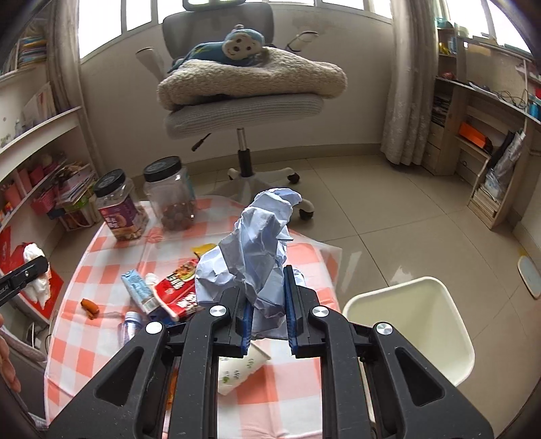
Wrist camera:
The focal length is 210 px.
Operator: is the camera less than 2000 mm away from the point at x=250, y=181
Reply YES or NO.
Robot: YES.
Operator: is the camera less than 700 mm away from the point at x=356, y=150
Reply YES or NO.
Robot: NO.
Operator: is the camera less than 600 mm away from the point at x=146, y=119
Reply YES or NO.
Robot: NO.
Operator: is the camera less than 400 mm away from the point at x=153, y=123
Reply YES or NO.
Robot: NO.
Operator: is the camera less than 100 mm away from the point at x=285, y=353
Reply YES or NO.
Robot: NO.
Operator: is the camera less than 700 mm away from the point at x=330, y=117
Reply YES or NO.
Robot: NO.
